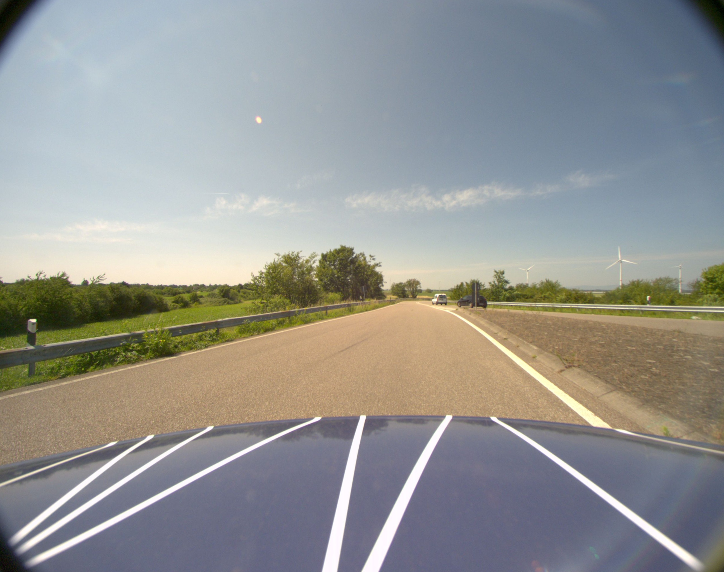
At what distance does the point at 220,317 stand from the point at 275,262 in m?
39.4

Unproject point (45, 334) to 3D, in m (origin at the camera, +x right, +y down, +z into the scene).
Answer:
(-41.94, 5.95, 33.48)

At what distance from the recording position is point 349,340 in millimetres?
8195

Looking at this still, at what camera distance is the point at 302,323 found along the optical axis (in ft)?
40.1

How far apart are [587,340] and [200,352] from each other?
34.3 feet

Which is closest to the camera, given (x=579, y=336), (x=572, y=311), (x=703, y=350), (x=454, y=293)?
(x=703, y=350)

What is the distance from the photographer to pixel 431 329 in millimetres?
10257

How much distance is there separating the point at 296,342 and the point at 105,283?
6124 cm

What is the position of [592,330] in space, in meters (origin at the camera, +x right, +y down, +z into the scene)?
(7.27, 1.32, 8.06)

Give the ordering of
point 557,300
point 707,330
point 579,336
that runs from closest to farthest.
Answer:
1. point 579,336
2. point 707,330
3. point 557,300

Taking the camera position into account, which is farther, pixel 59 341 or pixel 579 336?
pixel 59 341

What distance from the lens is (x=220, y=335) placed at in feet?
29.3

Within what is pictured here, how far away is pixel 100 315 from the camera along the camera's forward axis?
156 ft

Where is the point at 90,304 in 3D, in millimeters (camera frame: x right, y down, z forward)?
(-50823, 2894, 47282)

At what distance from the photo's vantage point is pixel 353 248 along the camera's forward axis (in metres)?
34.9

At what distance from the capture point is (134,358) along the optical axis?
6.08 metres

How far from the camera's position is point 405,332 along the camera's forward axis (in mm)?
9609

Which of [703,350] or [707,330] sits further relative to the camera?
[707,330]

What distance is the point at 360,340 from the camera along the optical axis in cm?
814

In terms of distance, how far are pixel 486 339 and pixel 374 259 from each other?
3203 cm

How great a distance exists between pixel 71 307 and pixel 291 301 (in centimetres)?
4610

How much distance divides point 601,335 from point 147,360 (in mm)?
12012

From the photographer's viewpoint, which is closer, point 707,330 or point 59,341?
point 707,330
